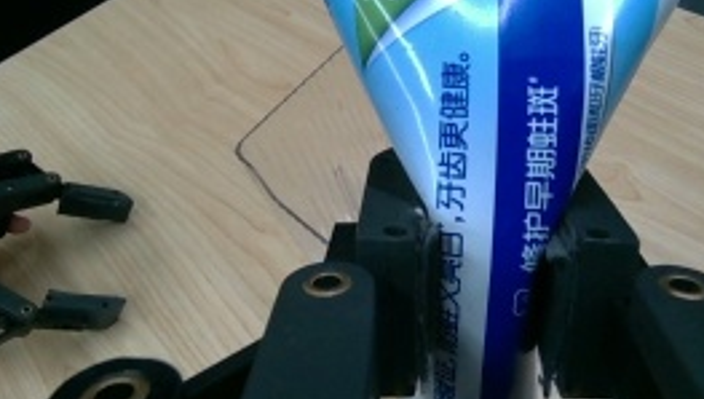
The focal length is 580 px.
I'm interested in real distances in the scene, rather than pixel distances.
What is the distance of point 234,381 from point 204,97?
16.33 inches

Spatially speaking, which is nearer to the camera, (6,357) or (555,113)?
(555,113)

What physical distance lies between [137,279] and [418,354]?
1.053 ft

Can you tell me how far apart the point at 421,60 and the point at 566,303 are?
38 mm

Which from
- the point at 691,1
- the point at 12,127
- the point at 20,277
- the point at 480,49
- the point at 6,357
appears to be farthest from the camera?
the point at 691,1

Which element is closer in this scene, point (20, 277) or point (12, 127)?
point (20, 277)

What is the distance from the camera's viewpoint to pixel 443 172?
0.08m

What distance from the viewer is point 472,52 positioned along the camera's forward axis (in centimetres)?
7.5

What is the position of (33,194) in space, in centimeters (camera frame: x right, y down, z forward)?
(-18.3, -0.4, 36.2)

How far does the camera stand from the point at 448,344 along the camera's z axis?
0.09 meters

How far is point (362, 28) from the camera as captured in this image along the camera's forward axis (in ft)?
0.26

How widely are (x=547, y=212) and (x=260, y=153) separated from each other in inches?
8.15

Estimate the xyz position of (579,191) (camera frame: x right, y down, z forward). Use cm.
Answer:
(3.5, -0.1, 8.6)

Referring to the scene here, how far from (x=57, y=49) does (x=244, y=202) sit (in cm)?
28.0

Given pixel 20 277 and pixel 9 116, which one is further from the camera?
pixel 9 116

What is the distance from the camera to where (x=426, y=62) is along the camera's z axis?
0.08 meters

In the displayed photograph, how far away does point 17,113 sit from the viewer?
49.9 centimetres

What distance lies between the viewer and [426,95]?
0.08 meters

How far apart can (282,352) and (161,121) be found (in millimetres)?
420

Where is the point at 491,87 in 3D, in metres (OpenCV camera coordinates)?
(0.019, -0.015, 0.075)

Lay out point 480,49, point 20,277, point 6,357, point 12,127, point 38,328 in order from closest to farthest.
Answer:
point 480,49 → point 38,328 → point 6,357 → point 20,277 → point 12,127

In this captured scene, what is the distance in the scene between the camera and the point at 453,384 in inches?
3.58

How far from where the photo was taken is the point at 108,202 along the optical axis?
1.261 feet
